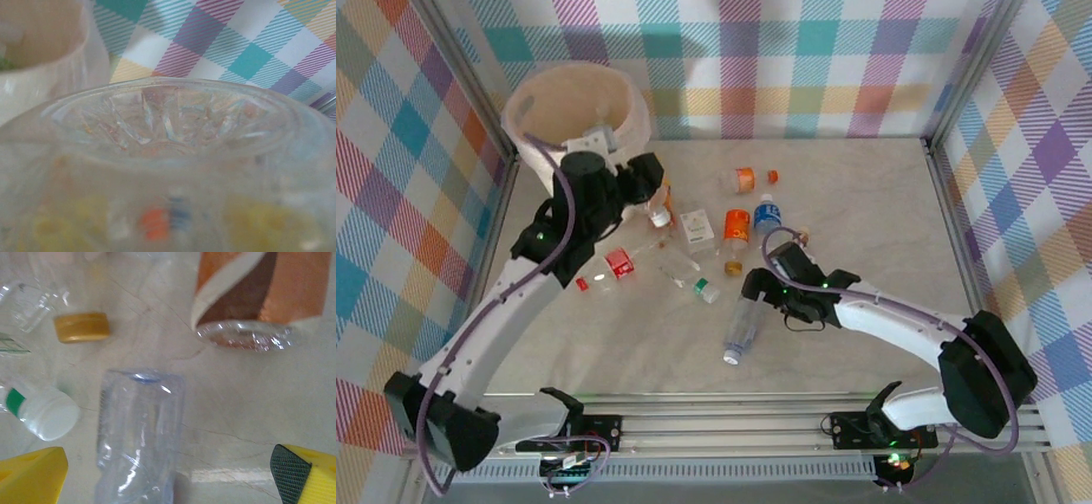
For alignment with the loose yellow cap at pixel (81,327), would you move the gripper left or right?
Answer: Left for the loose yellow cap at pixel (81,327).
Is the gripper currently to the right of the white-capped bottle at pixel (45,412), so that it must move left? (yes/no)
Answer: yes
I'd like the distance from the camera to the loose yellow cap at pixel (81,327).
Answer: About 0.158 meters from the camera.
